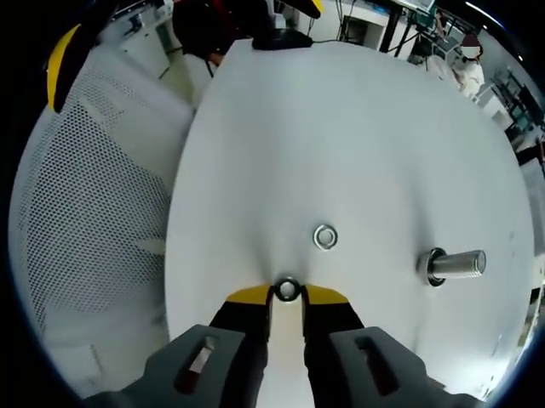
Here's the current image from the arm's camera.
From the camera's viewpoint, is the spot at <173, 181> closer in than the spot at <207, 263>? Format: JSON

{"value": false}

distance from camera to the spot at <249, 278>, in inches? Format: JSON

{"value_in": 4.8}

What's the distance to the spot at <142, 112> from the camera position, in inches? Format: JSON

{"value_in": 4.9}

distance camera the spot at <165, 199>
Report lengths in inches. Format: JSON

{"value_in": 5.8}

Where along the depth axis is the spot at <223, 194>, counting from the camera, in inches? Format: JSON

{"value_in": 5.6}

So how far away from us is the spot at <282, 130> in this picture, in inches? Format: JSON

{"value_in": 6.3}

